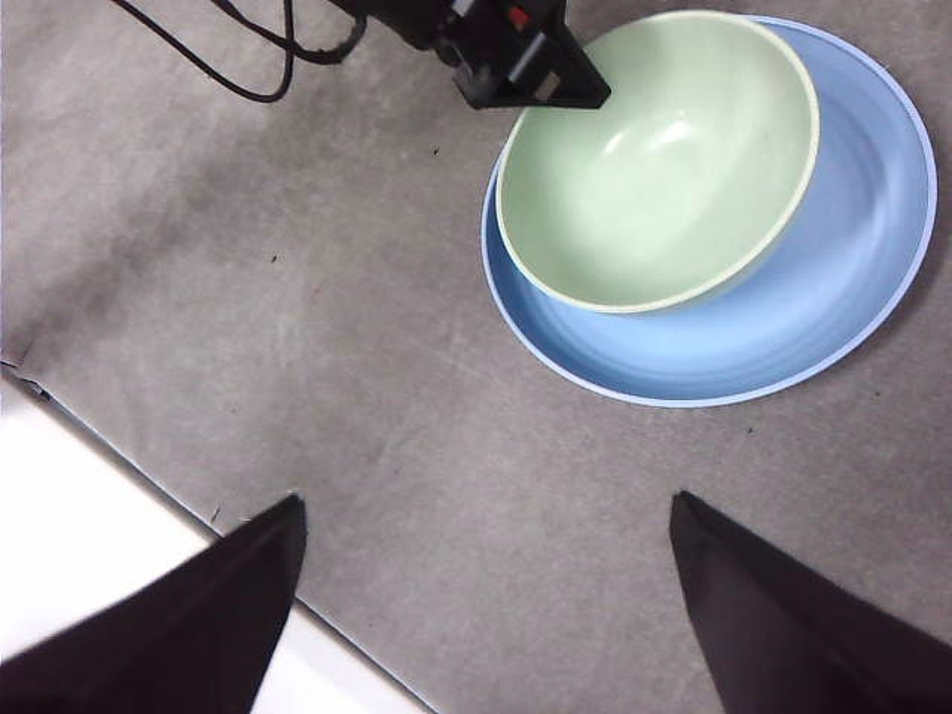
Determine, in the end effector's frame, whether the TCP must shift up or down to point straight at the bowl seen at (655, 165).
It's up in the gripper's frame.

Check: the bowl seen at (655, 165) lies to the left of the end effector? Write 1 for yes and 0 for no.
0

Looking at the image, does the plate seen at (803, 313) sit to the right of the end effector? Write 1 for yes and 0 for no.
1

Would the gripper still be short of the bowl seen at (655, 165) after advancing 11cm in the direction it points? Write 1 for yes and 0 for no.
1

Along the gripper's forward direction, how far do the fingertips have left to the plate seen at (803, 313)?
Something like 0.183m.

